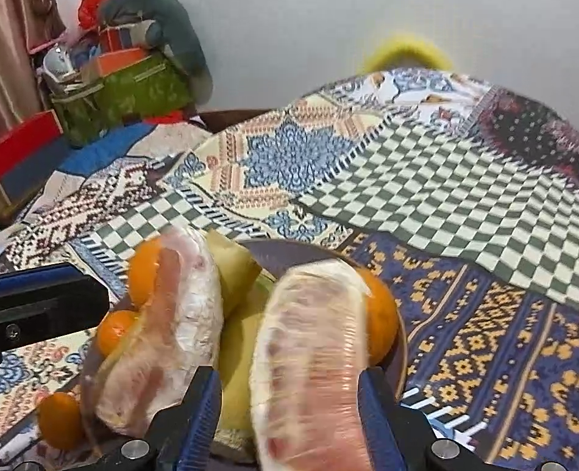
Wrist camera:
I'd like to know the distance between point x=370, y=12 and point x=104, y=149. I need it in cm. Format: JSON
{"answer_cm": 97.8}
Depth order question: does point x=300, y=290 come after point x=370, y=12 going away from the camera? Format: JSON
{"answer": false}
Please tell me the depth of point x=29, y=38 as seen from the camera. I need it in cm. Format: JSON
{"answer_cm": 137.2}
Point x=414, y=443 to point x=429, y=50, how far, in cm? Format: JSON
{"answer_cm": 135.0}
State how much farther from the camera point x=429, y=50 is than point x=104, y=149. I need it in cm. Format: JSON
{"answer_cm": 19.8}
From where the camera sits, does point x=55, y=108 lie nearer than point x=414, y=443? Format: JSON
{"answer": false}
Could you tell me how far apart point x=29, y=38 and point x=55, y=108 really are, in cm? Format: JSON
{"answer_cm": 45.0}
